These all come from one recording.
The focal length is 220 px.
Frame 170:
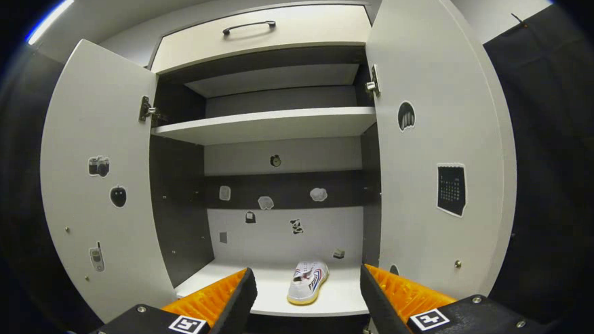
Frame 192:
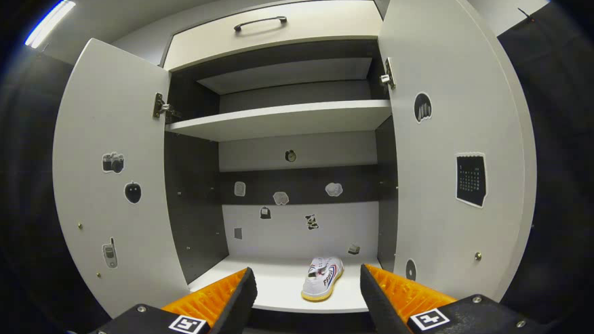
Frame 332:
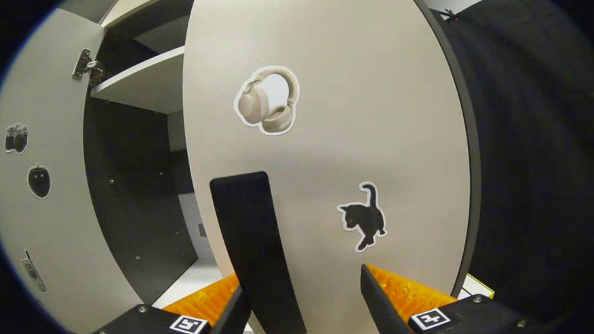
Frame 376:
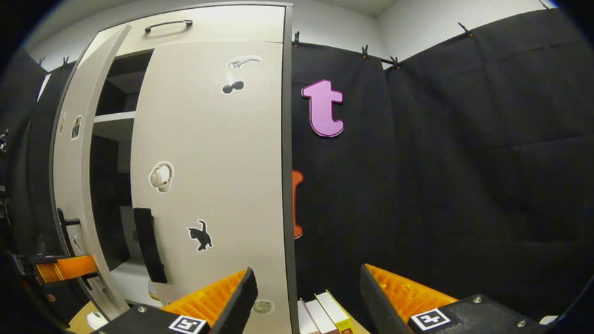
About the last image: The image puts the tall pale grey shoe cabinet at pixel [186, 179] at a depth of 295 mm.
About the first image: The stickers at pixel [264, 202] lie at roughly 570 mm from the camera.
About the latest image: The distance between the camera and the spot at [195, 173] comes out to 300 mm.
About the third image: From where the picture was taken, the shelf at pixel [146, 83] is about 268 mm away.
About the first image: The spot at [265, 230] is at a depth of 568 mm.
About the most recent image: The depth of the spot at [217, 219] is 305 mm.
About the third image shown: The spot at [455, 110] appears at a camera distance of 162 mm.
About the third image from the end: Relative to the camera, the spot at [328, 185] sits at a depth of 529 mm.
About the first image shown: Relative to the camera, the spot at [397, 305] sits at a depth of 83 mm.
